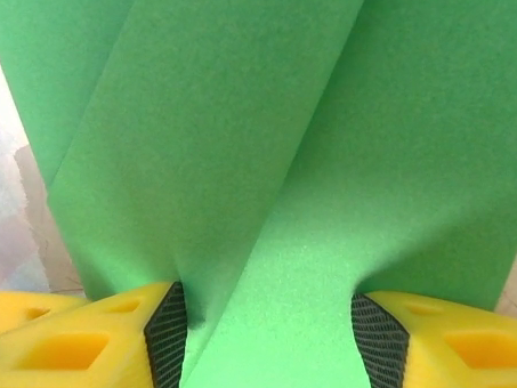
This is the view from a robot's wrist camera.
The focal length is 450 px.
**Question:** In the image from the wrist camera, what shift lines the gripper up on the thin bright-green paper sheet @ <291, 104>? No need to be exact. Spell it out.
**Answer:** Right zero centimetres and up five centimetres.

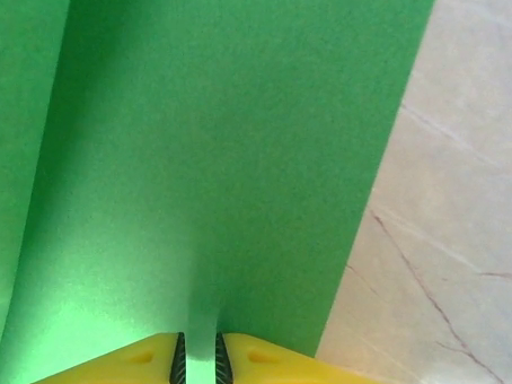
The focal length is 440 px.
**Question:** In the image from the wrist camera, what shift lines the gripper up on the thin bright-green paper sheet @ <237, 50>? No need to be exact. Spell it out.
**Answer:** Right one centimetre and up six centimetres.

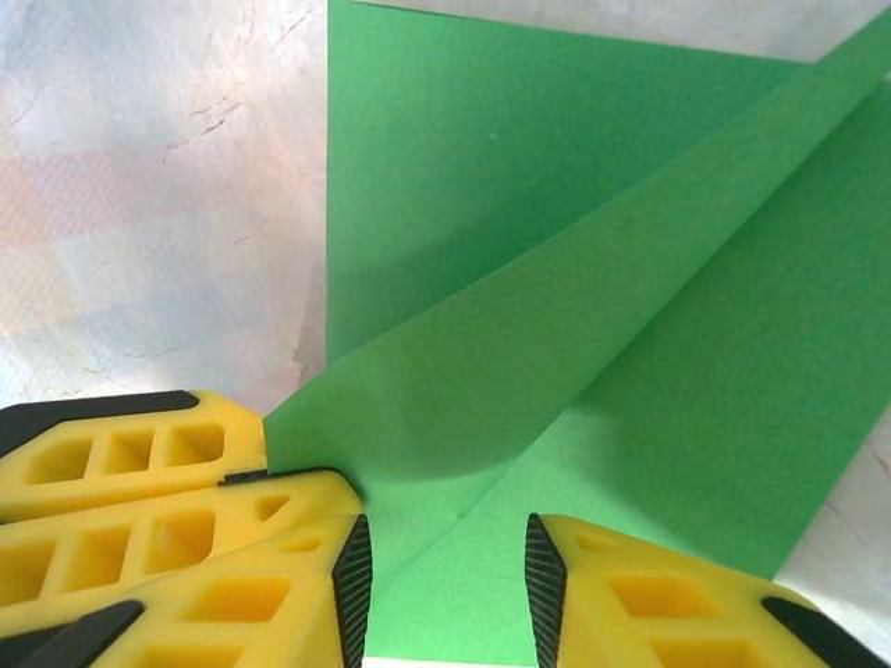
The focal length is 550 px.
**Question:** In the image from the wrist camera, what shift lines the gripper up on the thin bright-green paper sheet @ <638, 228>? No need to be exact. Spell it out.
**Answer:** Right three centimetres and up five centimetres.

